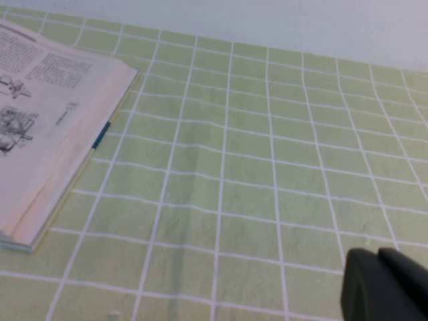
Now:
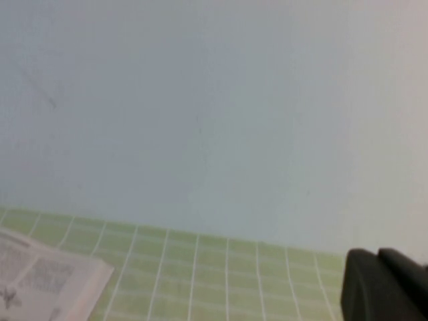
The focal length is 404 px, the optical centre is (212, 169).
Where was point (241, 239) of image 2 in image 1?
[284, 49]
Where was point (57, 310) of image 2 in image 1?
[74, 104]
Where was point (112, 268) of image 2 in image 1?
[134, 70]
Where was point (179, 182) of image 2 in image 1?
out of view
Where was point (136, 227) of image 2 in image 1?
[160, 32]
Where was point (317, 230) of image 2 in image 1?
[378, 36]
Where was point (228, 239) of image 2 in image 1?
[268, 48]
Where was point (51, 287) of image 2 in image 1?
[65, 82]
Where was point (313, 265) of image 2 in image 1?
[369, 77]
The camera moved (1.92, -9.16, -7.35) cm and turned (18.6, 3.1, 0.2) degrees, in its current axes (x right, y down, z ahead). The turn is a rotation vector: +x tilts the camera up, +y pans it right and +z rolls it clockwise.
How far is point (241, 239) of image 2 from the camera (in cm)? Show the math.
In image 1: (284, 49)
Lens distortion: small
Without the rotation = (284, 49) rotated by (-18.6, -3.1, -0.2) degrees = (259, 184)
Parallax in y = 184 − 239 = -55 px
Pixels from centre = 184 − 169 = 15 px
Depth = (focal length × move down − pixels from centre × move ahead) / parallax = (404 × (-9.16) − 15 × (-7.35)) / (-55) = (-3700.64 − (-110.25)) / (-55) = -3590.39 / (-55) = 65.3 cm
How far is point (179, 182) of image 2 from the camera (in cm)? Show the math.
In image 1: out of view, so can't triangulate
Depth ≈ 61.5 cm
